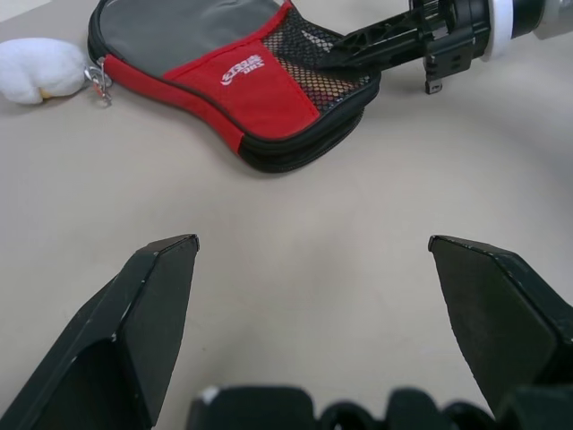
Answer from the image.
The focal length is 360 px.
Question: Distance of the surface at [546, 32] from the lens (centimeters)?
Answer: Around 23.0 centimeters

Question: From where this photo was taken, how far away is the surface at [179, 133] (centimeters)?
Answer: Around 24.5 centimeters

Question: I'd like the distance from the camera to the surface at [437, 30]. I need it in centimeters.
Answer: Around 22.5 centimeters

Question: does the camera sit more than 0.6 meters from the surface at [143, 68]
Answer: No

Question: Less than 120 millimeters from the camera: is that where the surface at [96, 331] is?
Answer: Yes

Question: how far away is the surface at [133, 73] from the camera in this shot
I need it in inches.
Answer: Around 10.4 inches

